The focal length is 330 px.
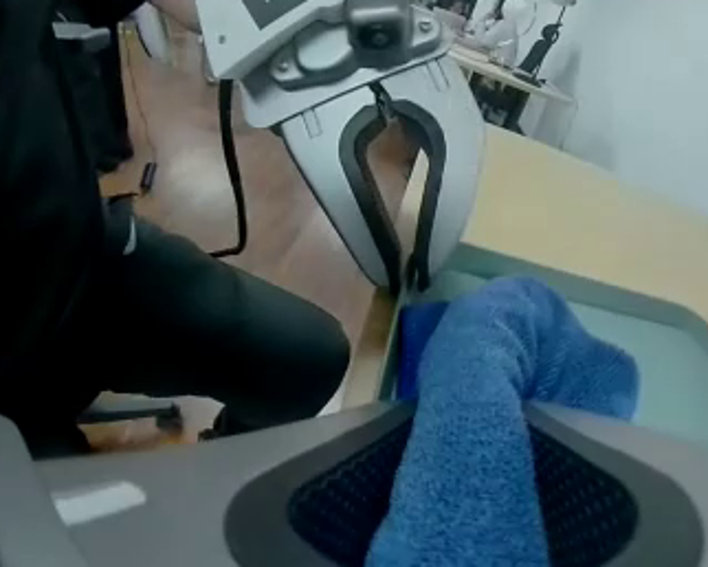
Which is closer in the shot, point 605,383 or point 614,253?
point 605,383

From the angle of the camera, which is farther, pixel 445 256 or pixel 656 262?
pixel 656 262

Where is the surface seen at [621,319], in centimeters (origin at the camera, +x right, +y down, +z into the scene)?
(17.9, 3.1, 17.9)

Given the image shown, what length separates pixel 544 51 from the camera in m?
2.080

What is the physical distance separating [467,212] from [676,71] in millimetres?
1808

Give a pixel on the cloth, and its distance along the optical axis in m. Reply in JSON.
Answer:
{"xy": [478, 436], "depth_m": 0.082}

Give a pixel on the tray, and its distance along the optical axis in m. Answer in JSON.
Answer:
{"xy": [698, 357], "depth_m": 0.155}

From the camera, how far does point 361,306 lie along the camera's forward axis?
119.3cm

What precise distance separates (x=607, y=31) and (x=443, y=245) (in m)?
2.699

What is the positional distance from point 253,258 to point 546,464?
4.267 ft

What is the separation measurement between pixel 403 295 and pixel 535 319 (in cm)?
7.0

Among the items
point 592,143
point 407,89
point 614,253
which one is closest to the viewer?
point 407,89

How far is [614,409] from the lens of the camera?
0.098 metres

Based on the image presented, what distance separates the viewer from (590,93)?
163.3 centimetres

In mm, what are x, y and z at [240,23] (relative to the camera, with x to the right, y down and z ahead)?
(-52, -98, 112)

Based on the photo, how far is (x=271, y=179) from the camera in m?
1.677

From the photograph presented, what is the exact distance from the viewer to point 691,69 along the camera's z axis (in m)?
0.742

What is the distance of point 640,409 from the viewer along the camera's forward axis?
0.133 metres

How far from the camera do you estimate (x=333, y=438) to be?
8.8cm
